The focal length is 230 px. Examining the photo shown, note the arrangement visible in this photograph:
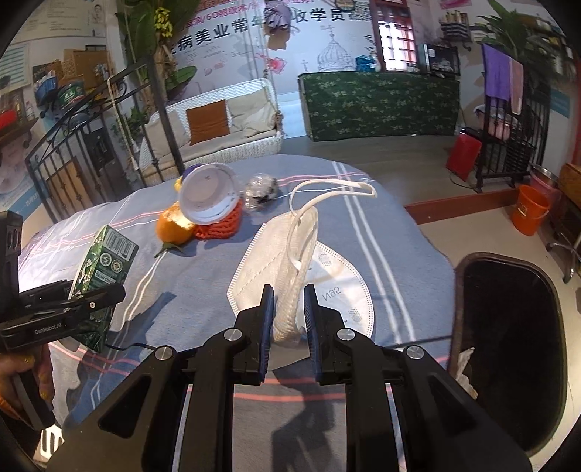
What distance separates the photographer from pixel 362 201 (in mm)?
331

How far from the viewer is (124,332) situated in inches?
7.90

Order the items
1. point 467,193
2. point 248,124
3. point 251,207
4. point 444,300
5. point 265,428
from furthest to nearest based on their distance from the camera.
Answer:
point 248,124
point 467,193
point 251,207
point 444,300
point 265,428

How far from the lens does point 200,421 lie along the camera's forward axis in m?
0.038

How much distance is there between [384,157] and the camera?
5.453 ft

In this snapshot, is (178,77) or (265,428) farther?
(178,77)

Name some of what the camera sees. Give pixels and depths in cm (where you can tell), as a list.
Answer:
- red net (222, 224)
- folded white face mask (289, 255): 12.9 cm
- blue-grey cloth (366, 234): 26.9 cm
- green-patterned counter (381, 104): 190.0 cm
- crumpled clear wrapper (261, 191)
- white wicker sofa (249, 147): 135.2 cm

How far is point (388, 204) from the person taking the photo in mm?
313

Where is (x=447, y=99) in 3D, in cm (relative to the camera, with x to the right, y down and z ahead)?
(178.1, -154.9, 177.8)

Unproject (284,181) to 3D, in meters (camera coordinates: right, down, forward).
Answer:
(-0.010, -0.103, 0.420)

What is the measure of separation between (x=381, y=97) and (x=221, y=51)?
1.791 m

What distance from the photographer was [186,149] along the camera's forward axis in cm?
160.1

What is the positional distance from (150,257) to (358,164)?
160.3cm

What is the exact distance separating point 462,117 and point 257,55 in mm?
2436

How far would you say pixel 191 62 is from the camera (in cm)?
182.8

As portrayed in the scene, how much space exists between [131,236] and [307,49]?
8.423 feet

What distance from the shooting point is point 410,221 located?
10.84 inches

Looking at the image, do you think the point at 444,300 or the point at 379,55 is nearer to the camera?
the point at 444,300
